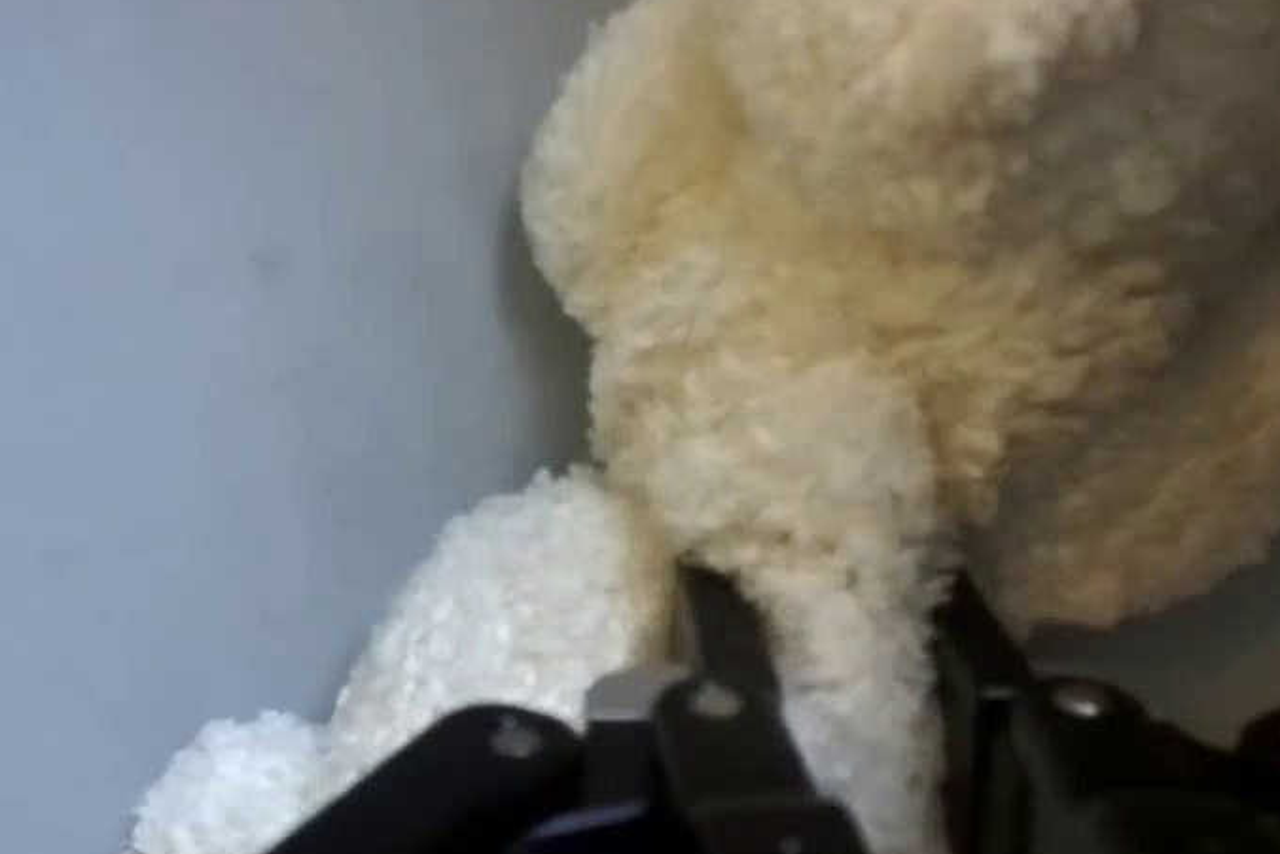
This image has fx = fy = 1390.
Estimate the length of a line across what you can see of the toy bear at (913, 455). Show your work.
Physical size ≈ 9.6 cm
Edges: (524, 229), (1171, 605)
Size in the image = √((1171 - 524)² + (605 - 229)²) = 748 px
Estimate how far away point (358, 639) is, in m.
0.205
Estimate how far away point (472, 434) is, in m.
0.201
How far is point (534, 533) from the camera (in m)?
0.179
